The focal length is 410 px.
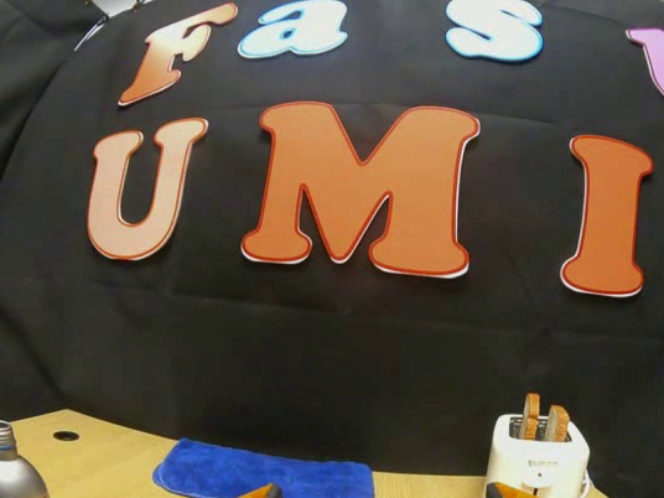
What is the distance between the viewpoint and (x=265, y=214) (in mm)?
653

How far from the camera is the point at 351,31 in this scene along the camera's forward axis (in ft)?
2.26

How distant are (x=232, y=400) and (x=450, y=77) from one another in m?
0.75

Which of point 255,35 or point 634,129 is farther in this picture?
point 255,35

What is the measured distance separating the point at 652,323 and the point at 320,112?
2.270 feet

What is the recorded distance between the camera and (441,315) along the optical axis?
57.9cm

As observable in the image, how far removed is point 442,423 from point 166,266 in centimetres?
57.2

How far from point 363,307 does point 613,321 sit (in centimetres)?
41.2

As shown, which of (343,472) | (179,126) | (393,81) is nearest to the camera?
(343,472)

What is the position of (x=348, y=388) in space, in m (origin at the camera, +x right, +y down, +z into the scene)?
(0.024, 0.251, 0.596)

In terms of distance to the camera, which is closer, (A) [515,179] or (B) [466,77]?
(A) [515,179]

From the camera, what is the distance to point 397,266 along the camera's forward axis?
23.52 inches

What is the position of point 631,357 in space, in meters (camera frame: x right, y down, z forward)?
(0.491, 0.182, 0.491)

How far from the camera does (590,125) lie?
1.817ft

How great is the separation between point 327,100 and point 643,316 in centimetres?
68.0

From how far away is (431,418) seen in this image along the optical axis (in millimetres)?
564

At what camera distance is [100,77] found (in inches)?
31.76

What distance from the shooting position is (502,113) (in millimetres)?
592

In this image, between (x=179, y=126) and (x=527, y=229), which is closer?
(x=527, y=229)

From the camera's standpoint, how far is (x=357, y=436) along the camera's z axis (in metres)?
0.58

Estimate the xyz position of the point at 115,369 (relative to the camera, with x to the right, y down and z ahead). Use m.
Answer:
(-0.448, 0.250, 0.682)

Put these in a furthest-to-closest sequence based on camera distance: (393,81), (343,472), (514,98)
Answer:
(393,81), (514,98), (343,472)

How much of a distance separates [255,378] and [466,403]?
35.5 centimetres
